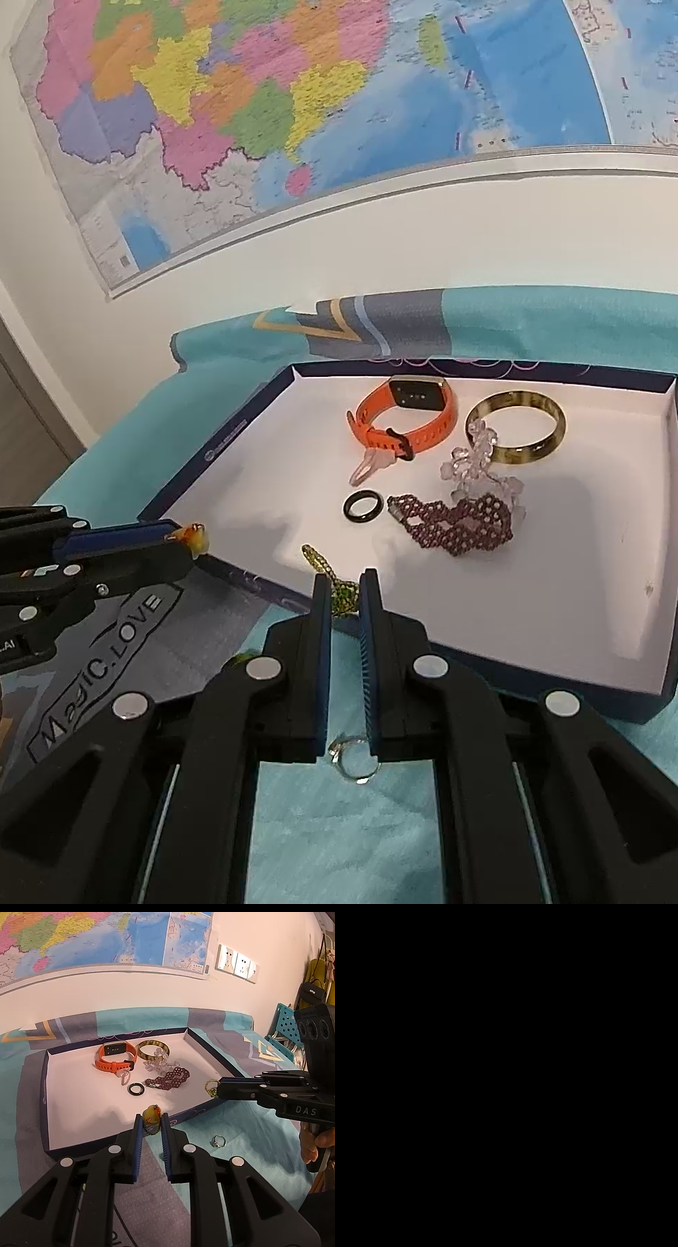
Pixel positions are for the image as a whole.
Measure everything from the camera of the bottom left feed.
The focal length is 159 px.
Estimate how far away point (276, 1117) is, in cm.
21.5
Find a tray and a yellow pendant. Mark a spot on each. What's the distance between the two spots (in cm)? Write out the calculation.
Tray: pixel (45, 1092), depth ≈ 17.6 cm
Yellow pendant: pixel (151, 1113), depth ≈ 12.5 cm
Offset across the image ≈ 14.1 cm
Depth offset = 17.6 − 12.5 = 5.1 cm
Total distance = √(offset across the image² + depth offset²) = √(14.1² + 5.1²) = 15.0 cm
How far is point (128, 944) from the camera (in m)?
0.250
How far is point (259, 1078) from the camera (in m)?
0.145
